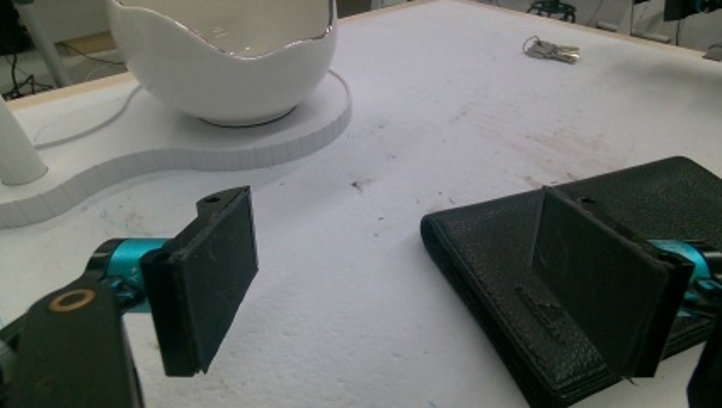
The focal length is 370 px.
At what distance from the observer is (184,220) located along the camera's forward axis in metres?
0.196

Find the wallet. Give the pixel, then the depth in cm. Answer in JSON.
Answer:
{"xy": [511, 255], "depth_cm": 16.5}

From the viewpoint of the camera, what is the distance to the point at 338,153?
0.253 meters

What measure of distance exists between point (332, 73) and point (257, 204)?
0.170 m

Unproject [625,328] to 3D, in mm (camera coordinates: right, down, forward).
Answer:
(52, 24, 71)

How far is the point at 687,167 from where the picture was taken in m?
0.224

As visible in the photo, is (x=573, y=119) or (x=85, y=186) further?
(x=573, y=119)

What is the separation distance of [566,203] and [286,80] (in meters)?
0.176

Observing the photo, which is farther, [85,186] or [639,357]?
[85,186]

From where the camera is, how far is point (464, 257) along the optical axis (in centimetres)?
16.2

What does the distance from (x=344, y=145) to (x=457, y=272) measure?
134 millimetres

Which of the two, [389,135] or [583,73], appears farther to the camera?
[583,73]

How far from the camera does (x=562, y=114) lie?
1.037ft

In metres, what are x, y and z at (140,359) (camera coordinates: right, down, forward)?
(-0.080, 0.057, 0.133)

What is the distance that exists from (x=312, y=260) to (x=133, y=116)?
177 mm

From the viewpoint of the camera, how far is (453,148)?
265mm

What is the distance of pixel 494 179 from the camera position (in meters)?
0.239

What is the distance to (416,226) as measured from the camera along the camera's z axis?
0.201 meters
